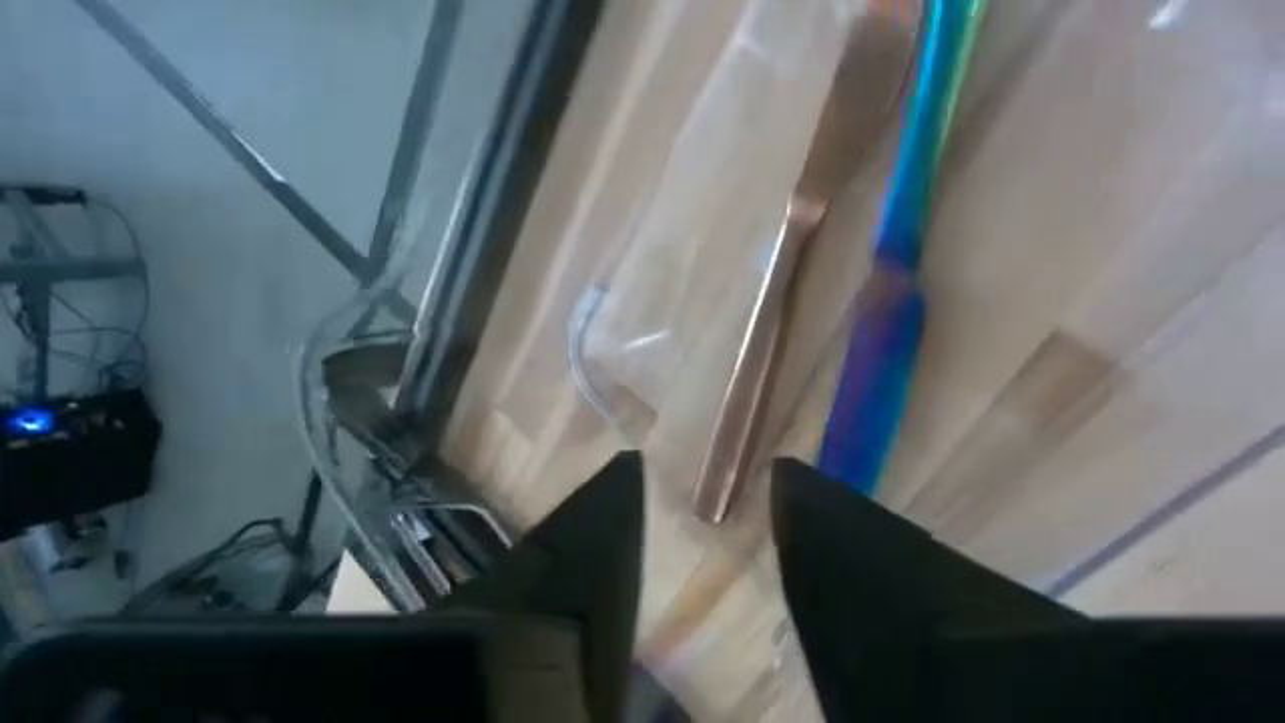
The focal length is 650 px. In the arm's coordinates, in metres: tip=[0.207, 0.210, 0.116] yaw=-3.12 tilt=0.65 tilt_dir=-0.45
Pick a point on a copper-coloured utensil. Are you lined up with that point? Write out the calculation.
Copper-coloured utensil: at (774, 324)
Going straight down, the gripper lands at: (878, 410)
Error right in the picture ≈ -0.034 m
Error up in the picture ≈ 0.027 m
Picture right, in the arm's axes = (cos(yaw), sin(yaw)) = (cos(-3.12), sin(-3.12)) = (-1.000, -0.022)
Picture up, in the arm's axes = (-sin(yaw), cos(yaw)) = (0.022, -1.000)
Move = error right · picture right + error up · picture up = -0.034 · (-1.000, -0.022) + 0.027 · (0.022, -1.000) = (0.035, -0.026) m
New position = tip + move = (0.207, 0.210) + (0.035, -0.026) = (0.242, 0.184) m
Length of the move = √(0.035² + (-0.026)²) = 0.044 m
Lined up (within 0.02 m)? 0.044 ≥ 0.02, so no
